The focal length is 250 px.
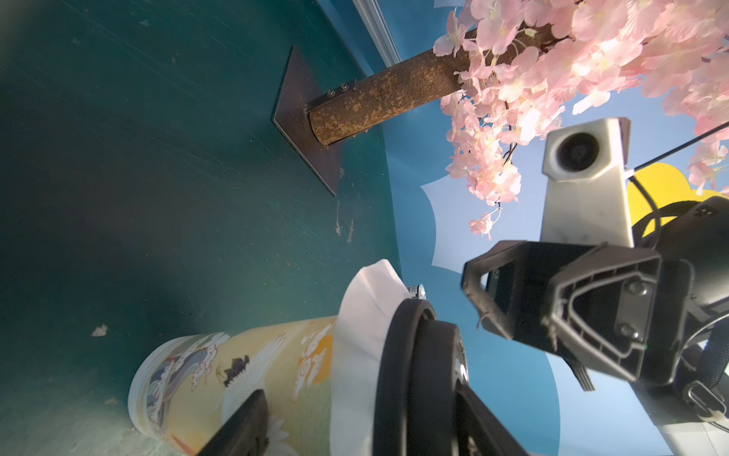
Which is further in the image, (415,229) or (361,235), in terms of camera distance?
(415,229)

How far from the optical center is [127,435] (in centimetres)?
14.6

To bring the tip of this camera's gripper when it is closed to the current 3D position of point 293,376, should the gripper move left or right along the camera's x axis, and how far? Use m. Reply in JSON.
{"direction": "left", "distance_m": 0.026}

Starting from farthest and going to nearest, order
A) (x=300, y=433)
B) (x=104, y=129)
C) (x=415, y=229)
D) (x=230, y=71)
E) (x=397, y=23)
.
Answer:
1. (x=415, y=229)
2. (x=397, y=23)
3. (x=230, y=71)
4. (x=104, y=129)
5. (x=300, y=433)

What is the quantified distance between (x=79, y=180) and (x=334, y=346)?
0.169 meters

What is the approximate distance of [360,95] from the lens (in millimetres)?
321

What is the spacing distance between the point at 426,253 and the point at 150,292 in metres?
0.597

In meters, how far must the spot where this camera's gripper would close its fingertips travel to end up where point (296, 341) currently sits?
0.031

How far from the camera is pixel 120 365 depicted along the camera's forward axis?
0.481 ft

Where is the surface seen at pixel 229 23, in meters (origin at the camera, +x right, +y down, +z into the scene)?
(-0.126, -0.193, 0.243)

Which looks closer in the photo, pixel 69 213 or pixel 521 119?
pixel 69 213

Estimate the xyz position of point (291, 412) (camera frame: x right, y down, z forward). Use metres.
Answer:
(-0.024, 0.057, 0.089)

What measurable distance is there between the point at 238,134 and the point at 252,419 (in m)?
0.230

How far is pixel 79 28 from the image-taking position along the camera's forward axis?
0.484ft

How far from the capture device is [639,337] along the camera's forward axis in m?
0.130

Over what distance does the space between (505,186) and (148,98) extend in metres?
0.454

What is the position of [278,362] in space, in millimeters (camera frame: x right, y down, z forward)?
(-33, 47, 104)

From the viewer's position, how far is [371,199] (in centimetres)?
50.7

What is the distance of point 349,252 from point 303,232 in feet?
0.372

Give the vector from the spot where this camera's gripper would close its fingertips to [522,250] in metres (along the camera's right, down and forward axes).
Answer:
(0.107, -0.043, 0.073)

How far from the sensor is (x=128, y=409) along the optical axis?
148mm

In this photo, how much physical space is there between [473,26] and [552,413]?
2.398 ft

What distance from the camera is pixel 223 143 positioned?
223 mm

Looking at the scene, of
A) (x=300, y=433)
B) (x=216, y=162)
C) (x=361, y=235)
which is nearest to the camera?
(x=300, y=433)

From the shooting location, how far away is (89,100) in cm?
14.8

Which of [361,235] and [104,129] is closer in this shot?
[104,129]

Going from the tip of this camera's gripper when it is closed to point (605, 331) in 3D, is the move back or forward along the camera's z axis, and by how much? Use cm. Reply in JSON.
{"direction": "forward", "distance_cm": 4.3}
